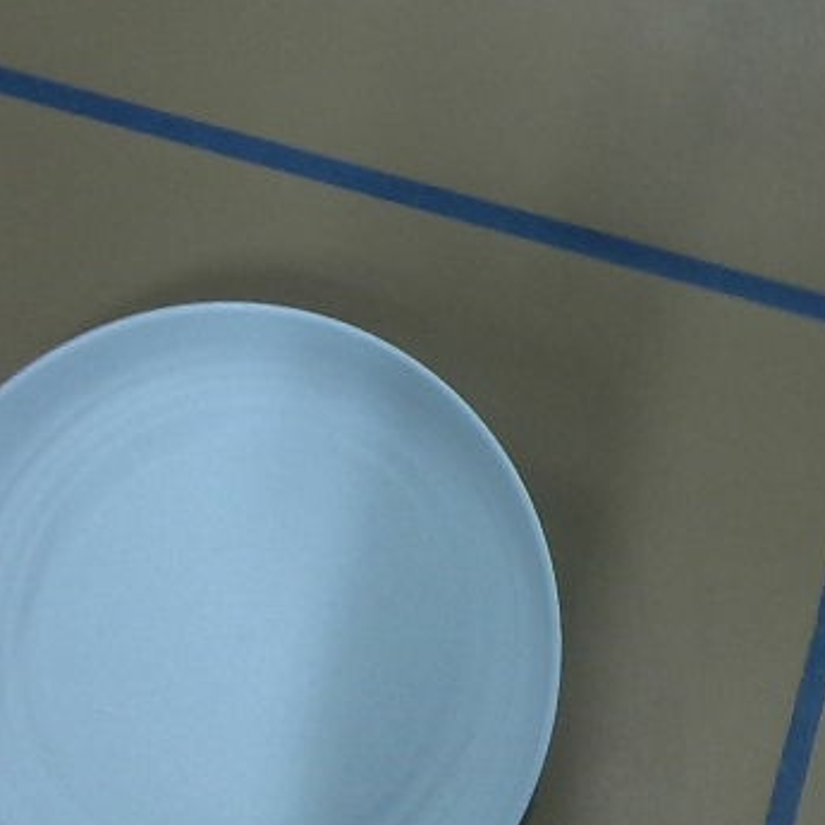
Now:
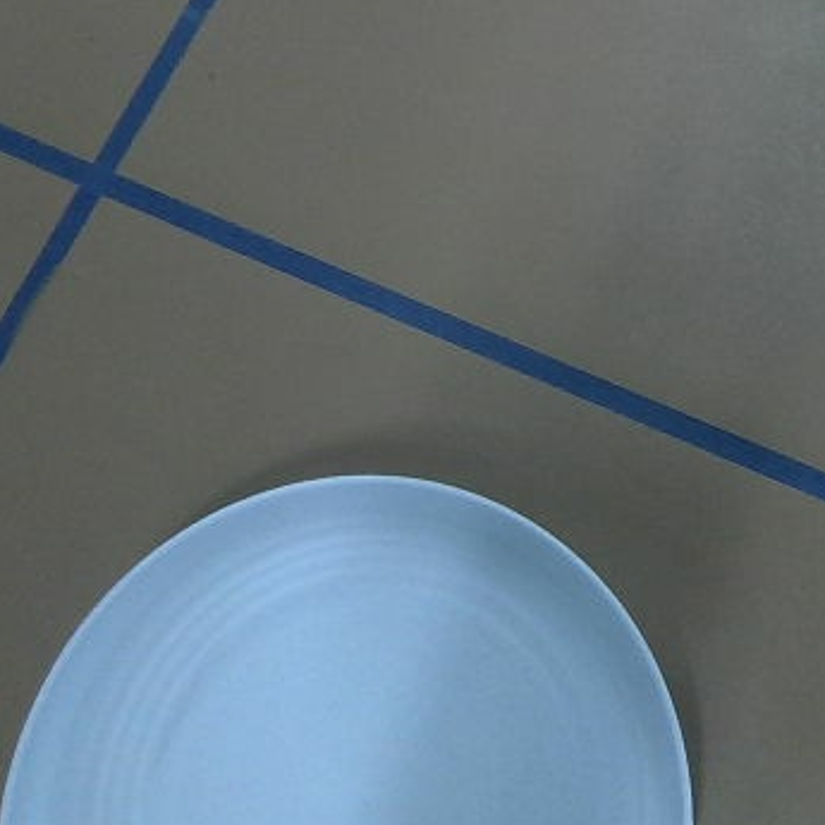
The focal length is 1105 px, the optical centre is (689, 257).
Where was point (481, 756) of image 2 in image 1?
[358, 570]
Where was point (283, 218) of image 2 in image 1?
[77, 62]
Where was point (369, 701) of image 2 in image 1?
[237, 533]
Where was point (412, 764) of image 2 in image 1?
[289, 586]
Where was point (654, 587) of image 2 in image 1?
[512, 387]
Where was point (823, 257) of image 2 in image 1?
[650, 36]
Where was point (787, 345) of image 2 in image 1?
[622, 131]
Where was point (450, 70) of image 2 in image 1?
out of view
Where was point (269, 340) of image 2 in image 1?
[81, 190]
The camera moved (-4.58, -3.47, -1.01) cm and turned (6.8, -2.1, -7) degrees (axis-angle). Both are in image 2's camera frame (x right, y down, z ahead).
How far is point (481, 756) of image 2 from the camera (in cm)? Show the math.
Same point in image 1: (358, 570)
Lens distortion: small
With the camera's turn undone = (358, 570) rotated by (-6.8, 2.1, 7) degrees = (345, 670)
Disparity in x = 345 − 481 = -136 px
Pixels from centre = 345 − 689 = -344 px
Depth = (focal length × move right − pixels from centre × move ahead) / disparity = (1105 × (-4.58) − (-344) × (-1.01)) / (-136) = (-5060.9 − 347.44) / (-136) = -5408.34 / (-136) = 39.8 cm
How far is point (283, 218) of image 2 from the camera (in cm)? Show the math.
Same point in image 1: (77, 62)
Lens distortion: small
With the camera's turn undone = (77, 62) rotated by (-6.8, 2.1, 7) degrees = (158, 129)
Disparity in x = 158 − 283 = -125 px
Pixels from centre = 158 − 689 = -531 px
Depth = (focal length × move right − pixels from centre × move ahead) / disparity = (1105 × (-4.58) − (-531) × (-1.01)) / (-125) = (-5060.9 − 536.31) / (-125) = -5597.21 / (-125) = 44.8 cm
